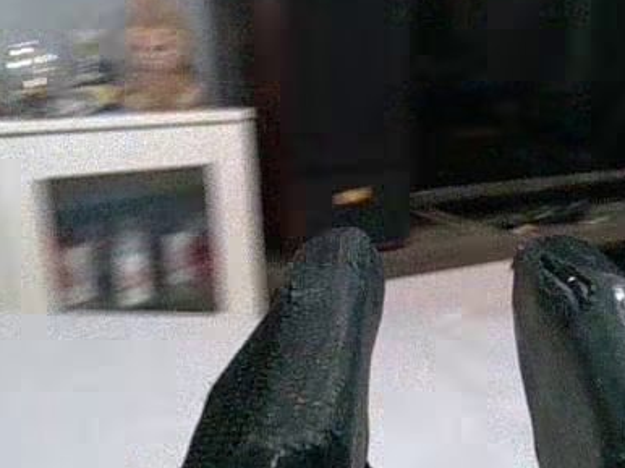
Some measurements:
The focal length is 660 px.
(1) In three-dimensional space, how far apart are the white cabinet near column 60, row 212 and the spot at column 5, row 138? (Unit: cm) A rough figure will do.
Solution: 13 centimeters.
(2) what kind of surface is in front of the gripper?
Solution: It's a plain white, flat surface.
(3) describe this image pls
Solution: A blurry wrist-cam view of two dark gripper fingers over a white surface, with a white cabinet on the left and dark furniture or equipment behind.
(4) Distance of the white cabinet near column 60, row 212 from the lens? (Unit: cm) A rough figure will do.
Solution: 102 centimeters.
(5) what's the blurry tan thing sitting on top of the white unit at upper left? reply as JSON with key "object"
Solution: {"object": "tan figure, possibly a doll or stuffed toy"}
